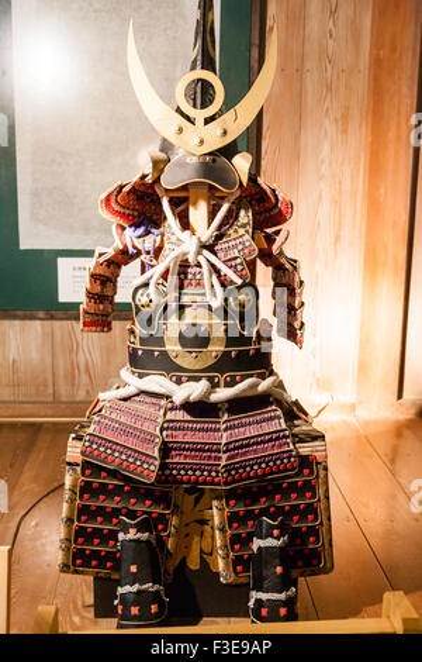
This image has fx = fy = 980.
Input: Would the wooden post at 199,209 make it through a 0.4 feet-wide passage? (yes/no)
Output: Yes.
Input: Could you work out the distance between the gold decorative fitting at 190,128 and the white cord at 193,389?
Output: Approximately 2 feet.
Input: depth of the white cord at 193,389
Output: Approximately 7 feet.
Input: What's the range from the camera to the gold decorative fitting at 190,128?
Output: Approximately 8 feet.
Input: Find the distance between the wooden post at 199,209 and the camera.
Output: Approximately 8 feet.
